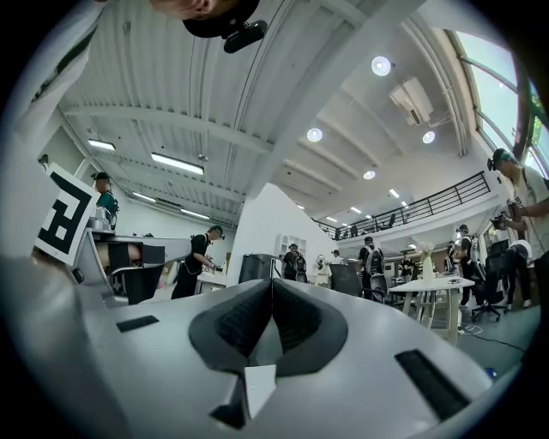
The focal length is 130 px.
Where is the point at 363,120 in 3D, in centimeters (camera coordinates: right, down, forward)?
(321.0, -353.6, 352.6)

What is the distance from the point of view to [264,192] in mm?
4113

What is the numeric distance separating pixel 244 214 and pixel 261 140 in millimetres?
1807

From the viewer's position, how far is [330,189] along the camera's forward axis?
738.6 cm

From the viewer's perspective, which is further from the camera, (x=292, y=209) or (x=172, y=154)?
(x=292, y=209)

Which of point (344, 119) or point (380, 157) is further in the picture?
point (380, 157)

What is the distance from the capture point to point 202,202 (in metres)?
4.41

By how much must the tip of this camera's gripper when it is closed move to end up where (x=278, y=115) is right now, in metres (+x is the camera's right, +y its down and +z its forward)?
(0.046, -1.413, 1.360)

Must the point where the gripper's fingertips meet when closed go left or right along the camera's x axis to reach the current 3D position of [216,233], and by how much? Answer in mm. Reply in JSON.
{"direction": "left", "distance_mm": 916}

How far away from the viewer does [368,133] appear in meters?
3.94

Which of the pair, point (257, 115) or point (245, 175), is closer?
point (257, 115)

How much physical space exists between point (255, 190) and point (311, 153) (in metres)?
4.08

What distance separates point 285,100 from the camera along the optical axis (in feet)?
4.17

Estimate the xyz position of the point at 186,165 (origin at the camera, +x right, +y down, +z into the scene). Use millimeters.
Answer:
(-1664, -959, 2054)

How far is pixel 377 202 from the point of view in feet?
18.66

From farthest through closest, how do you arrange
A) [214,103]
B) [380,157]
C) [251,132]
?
1. [380,157]
2. [251,132]
3. [214,103]

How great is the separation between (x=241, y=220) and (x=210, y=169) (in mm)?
1402

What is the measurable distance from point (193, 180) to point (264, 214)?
223.2 centimetres

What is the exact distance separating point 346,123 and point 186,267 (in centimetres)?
621.4

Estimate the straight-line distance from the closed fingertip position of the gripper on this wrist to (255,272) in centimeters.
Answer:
241.7

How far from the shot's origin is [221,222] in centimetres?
523.4

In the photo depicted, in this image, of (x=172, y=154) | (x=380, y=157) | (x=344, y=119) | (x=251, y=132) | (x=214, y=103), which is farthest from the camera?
(x=380, y=157)

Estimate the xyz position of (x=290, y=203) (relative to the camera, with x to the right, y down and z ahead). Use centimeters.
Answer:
(54.8, -49.2, 469.8)

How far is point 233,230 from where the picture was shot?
5.35 meters

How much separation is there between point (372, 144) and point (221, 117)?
591.7 centimetres

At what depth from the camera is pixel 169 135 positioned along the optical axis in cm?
180.4

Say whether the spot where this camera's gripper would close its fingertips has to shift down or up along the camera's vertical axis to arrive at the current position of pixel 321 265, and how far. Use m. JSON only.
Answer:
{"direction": "down", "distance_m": 1.651}
